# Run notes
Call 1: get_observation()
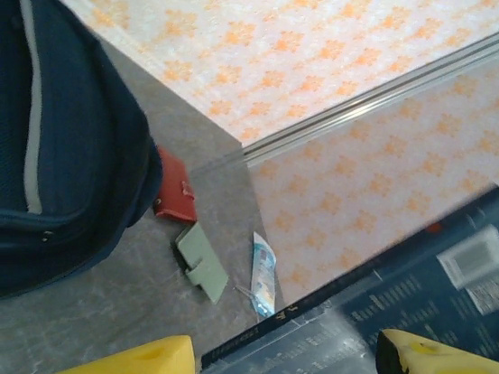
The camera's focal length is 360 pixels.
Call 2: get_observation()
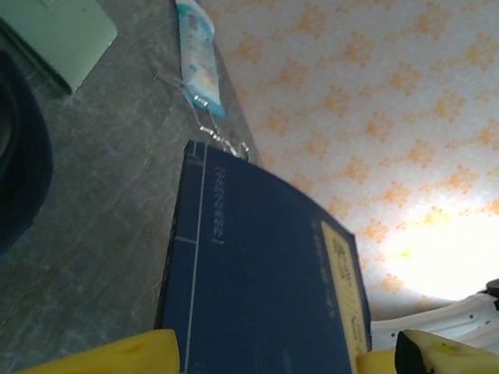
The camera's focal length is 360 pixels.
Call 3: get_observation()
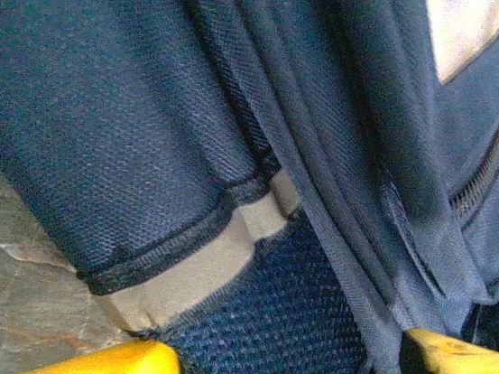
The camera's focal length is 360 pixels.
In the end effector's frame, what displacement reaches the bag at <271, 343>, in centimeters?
left 0.5 cm / up 0.4 cm / back 0.2 cm
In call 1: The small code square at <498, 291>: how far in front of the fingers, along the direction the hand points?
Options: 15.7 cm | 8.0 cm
8.0 cm
